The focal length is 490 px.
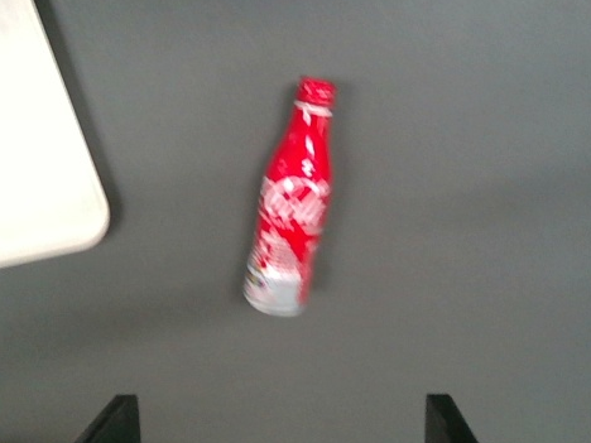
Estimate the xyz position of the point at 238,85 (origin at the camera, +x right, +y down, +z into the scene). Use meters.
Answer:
(-0.045, -0.107, 0.387)

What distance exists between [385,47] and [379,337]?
10.46 inches

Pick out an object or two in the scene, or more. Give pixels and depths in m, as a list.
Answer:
- bottle (294, 201): 0.364 m

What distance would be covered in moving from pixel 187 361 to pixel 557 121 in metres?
0.399

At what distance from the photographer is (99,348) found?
0.455m

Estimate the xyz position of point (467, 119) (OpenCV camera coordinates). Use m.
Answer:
(0.145, -0.086, 0.407)

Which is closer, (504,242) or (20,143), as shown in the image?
(20,143)

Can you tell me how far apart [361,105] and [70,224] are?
262 millimetres

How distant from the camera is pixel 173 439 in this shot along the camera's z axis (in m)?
0.495

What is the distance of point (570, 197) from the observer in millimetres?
436

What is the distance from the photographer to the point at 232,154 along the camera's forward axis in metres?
0.404

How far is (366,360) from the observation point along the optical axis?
479 mm

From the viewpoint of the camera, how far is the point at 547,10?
1.255 ft

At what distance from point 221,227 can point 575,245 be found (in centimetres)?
33.1

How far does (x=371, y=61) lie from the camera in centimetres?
38.7

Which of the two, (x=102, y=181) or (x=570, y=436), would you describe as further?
(x=570, y=436)

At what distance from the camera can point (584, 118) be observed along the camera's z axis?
41.2cm

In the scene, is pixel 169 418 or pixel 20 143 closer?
pixel 20 143
